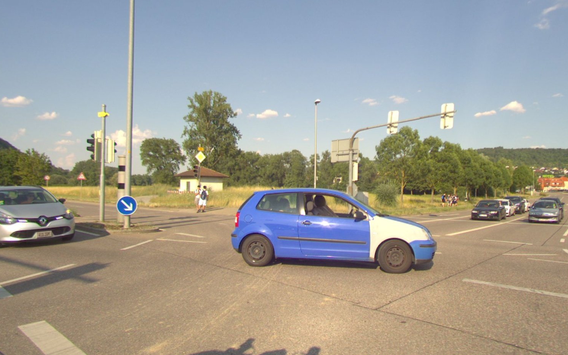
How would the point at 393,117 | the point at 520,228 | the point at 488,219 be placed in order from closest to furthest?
the point at 520,228 → the point at 393,117 → the point at 488,219

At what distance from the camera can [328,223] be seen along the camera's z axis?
6550 millimetres

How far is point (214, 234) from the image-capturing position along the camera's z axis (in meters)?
12.5

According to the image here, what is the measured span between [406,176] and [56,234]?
37654 mm

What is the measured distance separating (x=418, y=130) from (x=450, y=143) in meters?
10.8

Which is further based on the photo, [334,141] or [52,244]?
[334,141]

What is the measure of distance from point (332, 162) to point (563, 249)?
17257 mm

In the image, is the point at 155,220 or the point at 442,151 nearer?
the point at 155,220

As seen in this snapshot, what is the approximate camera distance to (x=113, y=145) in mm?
14778

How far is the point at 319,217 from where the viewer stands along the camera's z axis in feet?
21.9

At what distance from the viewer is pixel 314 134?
1060 inches

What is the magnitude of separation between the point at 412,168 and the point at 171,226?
2900 cm

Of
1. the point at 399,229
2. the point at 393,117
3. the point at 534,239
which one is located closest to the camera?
the point at 399,229

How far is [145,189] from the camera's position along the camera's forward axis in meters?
74.6

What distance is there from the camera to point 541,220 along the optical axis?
72.5 feet

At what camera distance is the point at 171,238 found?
443 inches

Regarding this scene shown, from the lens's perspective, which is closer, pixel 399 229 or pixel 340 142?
pixel 399 229

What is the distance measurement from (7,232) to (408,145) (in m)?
37.0

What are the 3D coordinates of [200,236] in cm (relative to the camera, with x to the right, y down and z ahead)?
(-252, 176, 1180)

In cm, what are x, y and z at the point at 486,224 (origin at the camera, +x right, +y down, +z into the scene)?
(1157, 260, 2104)

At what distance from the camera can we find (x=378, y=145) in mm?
41296

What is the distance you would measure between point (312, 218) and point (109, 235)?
26.0ft

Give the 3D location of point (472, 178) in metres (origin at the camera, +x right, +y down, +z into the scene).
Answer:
(28.14, 0.07, 55.05)
